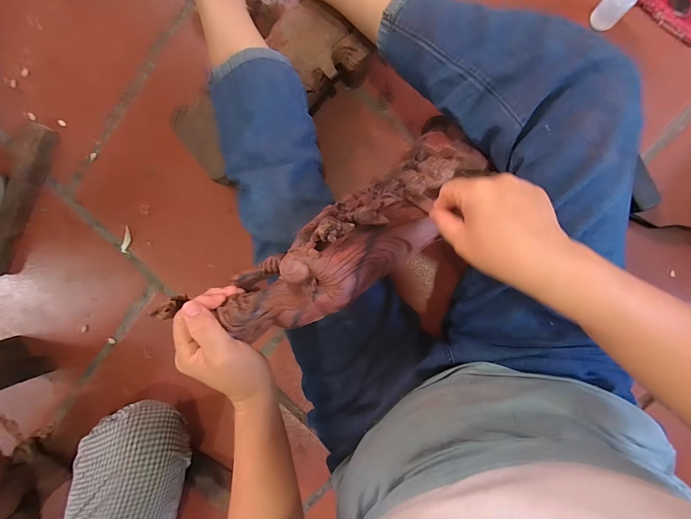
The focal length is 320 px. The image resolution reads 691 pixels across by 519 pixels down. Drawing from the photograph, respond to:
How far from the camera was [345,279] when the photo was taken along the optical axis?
1.004 feet

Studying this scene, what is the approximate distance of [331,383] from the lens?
14.92 inches

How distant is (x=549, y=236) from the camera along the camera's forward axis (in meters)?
0.228

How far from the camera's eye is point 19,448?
2.279 feet

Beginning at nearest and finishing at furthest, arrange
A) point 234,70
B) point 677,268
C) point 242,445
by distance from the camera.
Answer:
point 242,445
point 234,70
point 677,268

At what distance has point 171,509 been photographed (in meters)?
0.551

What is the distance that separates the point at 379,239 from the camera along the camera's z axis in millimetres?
324

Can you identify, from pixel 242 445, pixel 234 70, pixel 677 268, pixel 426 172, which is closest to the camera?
pixel 242 445

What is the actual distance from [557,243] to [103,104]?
82.6 cm

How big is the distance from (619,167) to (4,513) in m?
1.093

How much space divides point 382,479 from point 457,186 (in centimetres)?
27.8

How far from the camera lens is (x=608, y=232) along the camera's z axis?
0.309m

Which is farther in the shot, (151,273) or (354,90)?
(151,273)

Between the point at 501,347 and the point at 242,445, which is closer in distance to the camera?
the point at 242,445

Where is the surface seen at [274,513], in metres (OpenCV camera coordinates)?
(-0.066, 0.234, 0.294)

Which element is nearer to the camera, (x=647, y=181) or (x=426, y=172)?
(x=426, y=172)

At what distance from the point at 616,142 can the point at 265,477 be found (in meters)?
0.443

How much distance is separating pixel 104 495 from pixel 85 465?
5.8 cm

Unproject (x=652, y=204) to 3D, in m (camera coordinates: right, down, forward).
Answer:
(0.441, -0.078, 0.455)

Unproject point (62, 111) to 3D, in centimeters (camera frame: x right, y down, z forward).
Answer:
(-55.5, -29.0, 65.0)

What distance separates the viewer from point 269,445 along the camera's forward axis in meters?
0.305

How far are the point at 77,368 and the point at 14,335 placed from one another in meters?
0.145

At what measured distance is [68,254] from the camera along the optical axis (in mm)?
652
